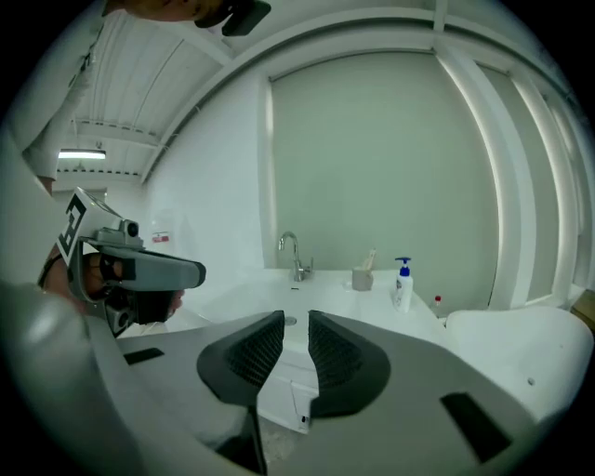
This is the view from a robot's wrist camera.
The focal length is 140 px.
[INFO] the soap bottle at column 402, row 285 camera distance (metres): 0.376
[INFO] the soap bottle at column 402, row 285 to the surface at column 394, row 284 dist (metres): 0.229
[INFO] the cup at column 363, row 278 depth (metres): 0.574
[INFO] distant one of the surface at column 184, row 155, the tap at column 297, row 274: surface at column 184, row 155
[INFO] the surface at column 221, row 198 depth (metres): 1.008
[INFO] range to the surface at column 200, row 210 (metres): 1.144
[INFO] camera proximity the surface at column 231, row 125 vs the surface at column 394, row 284: surface at column 394, row 284
[INFO] 3D dist the tap at column 297, row 274 to the cup at column 363, row 278 (metres): 0.326
